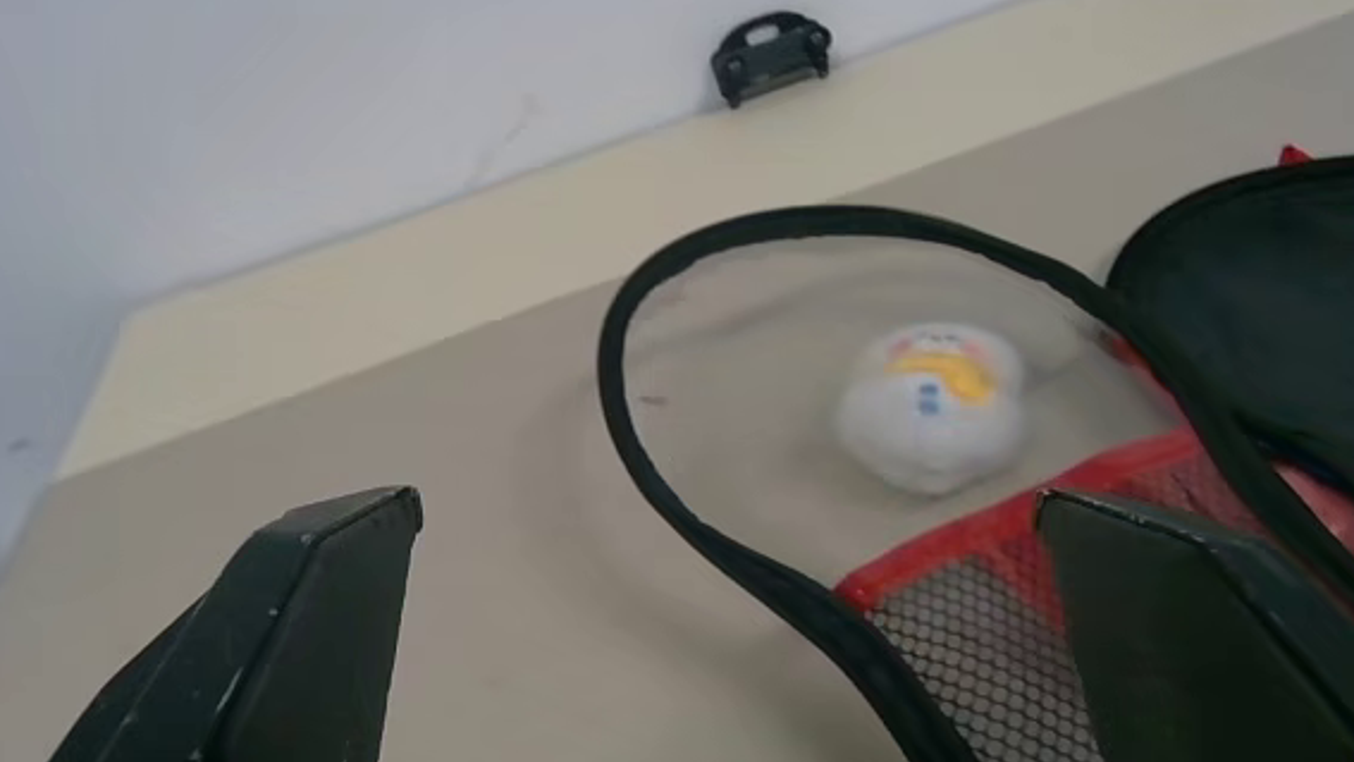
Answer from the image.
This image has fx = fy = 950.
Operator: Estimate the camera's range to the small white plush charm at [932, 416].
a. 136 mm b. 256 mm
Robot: b. 256 mm
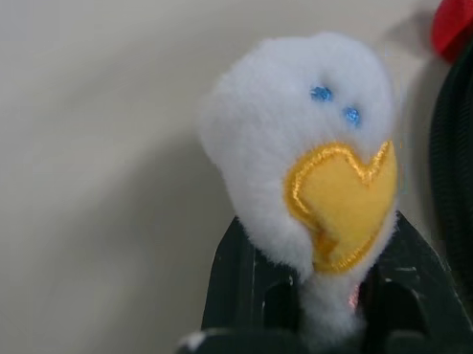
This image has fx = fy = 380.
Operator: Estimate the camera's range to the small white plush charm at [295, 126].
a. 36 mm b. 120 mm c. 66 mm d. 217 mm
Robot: c. 66 mm
